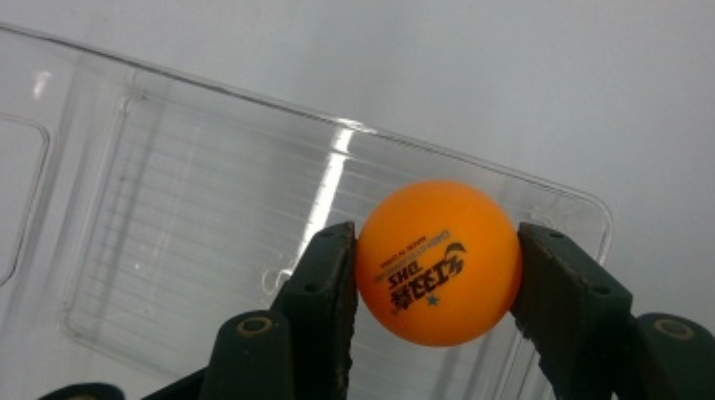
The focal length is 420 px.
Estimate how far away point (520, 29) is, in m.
0.209
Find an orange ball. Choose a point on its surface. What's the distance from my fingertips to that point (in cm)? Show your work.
Where the fingertips would meet: at (436, 257), depth ~ 11.4 cm
Orange ball: at (438, 255), depth ~ 7.8 cm
Ahead = object depth - fingertip depth = 7.8 - 11.4 = -3.6 cm
Right of the fingertips ~ -0.3 cm
Down from the fingertips ~ -0.3 cm
Straight-line distance = sqrt(ahead**2 + right**2 + down**2) = sqrt((-3.6)**2 + (-0.3)**2 + (-0.3)**2) = 3.6 cm
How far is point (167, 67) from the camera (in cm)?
24.2
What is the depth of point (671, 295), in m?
0.199
